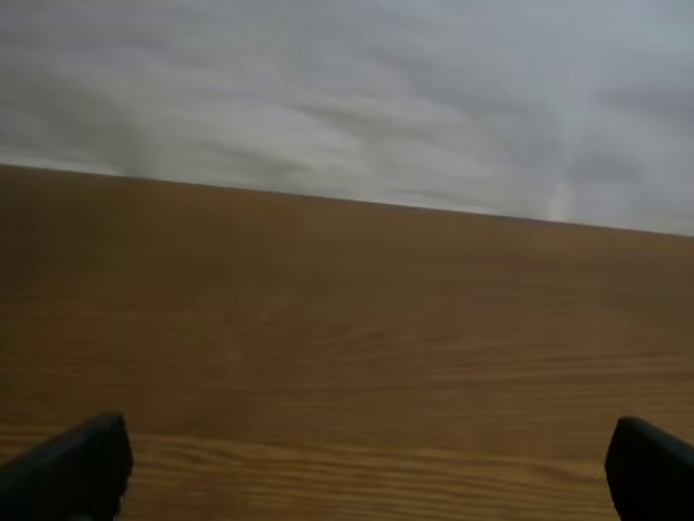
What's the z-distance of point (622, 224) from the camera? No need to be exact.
Maybe 65 cm.
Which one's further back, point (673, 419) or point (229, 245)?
Point (229, 245), it's more distant.
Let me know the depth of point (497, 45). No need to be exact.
Point (497, 45) sits about 55 cm away.
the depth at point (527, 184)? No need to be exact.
That's 63 cm.
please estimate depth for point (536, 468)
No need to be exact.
31 cm from the camera.
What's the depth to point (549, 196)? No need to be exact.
It's 63 cm away.
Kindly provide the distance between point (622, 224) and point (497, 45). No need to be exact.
That's roughly 30 cm.
